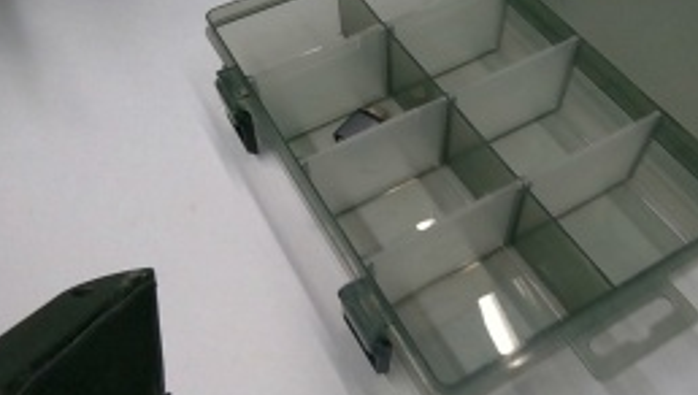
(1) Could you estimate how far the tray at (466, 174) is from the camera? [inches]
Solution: It's 9.6 inches away.
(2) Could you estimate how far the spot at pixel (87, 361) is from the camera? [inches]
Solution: It's 2.8 inches away.
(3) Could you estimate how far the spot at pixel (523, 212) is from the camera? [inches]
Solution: It's 8.3 inches away.
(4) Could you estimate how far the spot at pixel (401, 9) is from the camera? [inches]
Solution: It's 12.4 inches away.
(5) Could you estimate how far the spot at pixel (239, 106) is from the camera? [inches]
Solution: It's 9.9 inches away.
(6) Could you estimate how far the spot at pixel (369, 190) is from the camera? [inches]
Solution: It's 9.7 inches away.
